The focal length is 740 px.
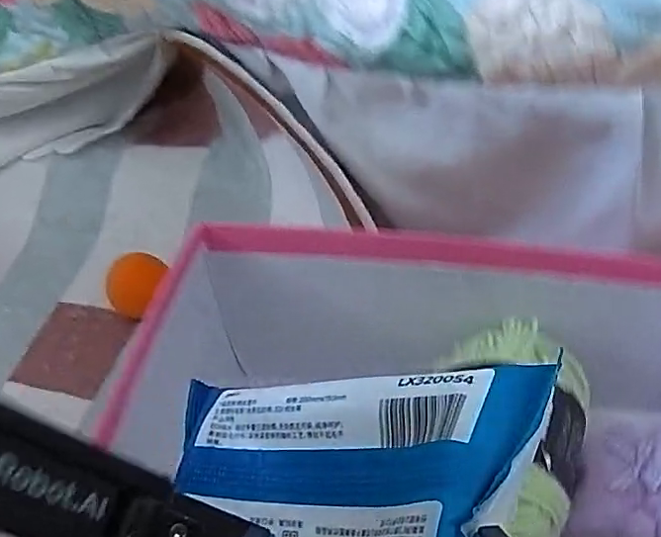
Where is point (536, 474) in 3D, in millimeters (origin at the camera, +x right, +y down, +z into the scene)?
(78, 77, 263)

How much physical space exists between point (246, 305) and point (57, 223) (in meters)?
0.23

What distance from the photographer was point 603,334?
323 millimetres

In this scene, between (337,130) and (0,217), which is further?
(0,217)

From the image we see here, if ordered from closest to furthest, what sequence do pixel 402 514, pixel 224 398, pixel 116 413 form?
1. pixel 402 514
2. pixel 224 398
3. pixel 116 413

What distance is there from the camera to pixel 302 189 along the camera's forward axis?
437mm

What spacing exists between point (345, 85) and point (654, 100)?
153 millimetres

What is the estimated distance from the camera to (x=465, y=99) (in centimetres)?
33.0

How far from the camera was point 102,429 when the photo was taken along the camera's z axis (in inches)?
10.19

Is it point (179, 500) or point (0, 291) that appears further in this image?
point (0, 291)

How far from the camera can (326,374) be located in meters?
0.39

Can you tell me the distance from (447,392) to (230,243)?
0.20 metres

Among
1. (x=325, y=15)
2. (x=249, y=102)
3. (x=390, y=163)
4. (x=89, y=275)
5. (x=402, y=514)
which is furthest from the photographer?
(x=89, y=275)

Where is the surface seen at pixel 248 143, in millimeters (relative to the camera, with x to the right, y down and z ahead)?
(-55, -84, 488)

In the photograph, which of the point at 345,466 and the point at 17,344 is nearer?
the point at 345,466

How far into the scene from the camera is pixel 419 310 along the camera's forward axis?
0.34 metres

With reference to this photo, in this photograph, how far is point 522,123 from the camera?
32.4cm

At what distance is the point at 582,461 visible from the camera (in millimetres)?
308

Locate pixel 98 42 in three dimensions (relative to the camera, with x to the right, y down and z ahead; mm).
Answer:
(-156, -157, 468)

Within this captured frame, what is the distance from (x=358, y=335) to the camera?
35.9 cm

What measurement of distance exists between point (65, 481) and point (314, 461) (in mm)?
76

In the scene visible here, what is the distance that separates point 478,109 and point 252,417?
20.2 centimetres

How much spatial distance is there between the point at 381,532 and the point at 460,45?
0.761 feet
